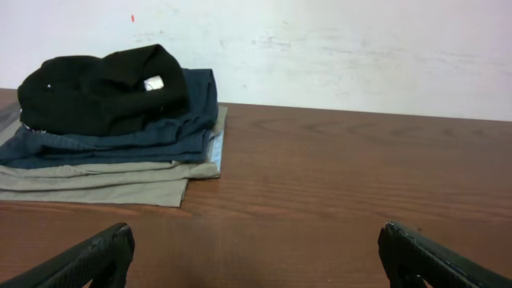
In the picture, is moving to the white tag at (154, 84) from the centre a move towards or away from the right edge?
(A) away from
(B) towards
(A) away from
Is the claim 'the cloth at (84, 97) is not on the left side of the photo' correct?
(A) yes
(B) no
(B) no
